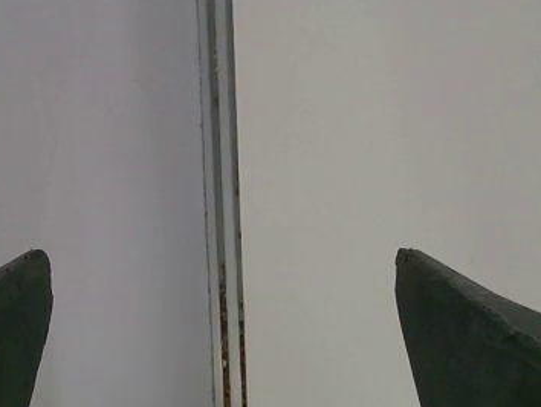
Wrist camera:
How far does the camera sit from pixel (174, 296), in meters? Pixel (174, 296) sits about 0.525m away.
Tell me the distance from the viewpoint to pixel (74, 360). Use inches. I'd estimate 16.9in.
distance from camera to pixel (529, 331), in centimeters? Maybe 9.5cm.
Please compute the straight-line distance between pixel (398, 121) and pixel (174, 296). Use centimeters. Roughly 24.7cm in a straight line.
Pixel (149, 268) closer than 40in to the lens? yes
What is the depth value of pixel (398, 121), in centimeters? That's 41.5cm.
